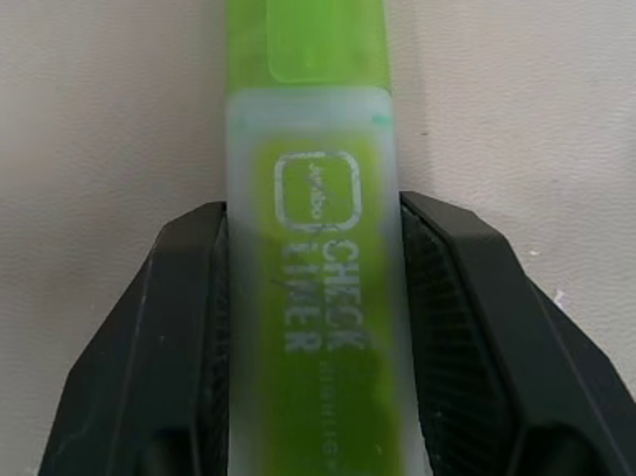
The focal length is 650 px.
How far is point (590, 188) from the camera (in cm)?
10.5
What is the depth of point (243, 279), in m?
0.08
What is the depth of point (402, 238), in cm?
8.5
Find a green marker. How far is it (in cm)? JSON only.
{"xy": [312, 246], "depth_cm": 8.3}
